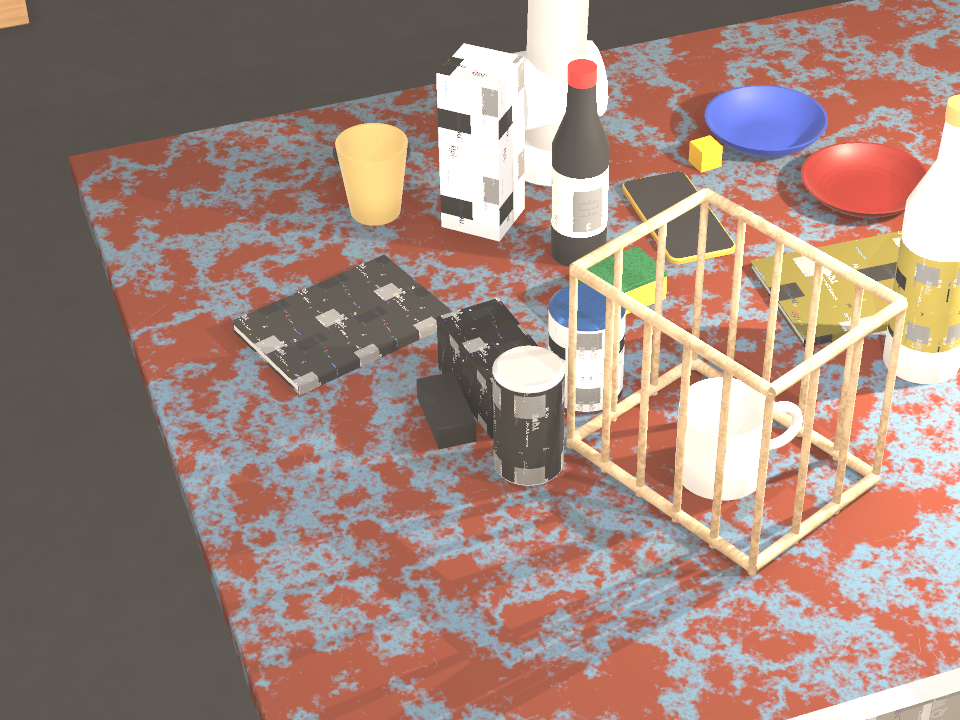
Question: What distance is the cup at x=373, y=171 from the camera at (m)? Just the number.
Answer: 2.07

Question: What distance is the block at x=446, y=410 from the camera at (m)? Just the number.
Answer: 1.85

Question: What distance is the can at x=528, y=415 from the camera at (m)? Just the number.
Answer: 1.74

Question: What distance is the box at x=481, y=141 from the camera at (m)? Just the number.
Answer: 2.03

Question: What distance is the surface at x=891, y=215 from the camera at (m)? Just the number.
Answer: 2.13

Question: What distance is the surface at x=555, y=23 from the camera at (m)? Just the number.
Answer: 2.06

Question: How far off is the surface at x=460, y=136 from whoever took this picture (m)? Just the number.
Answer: 2.04

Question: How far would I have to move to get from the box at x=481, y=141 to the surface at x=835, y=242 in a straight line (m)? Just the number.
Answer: 0.40

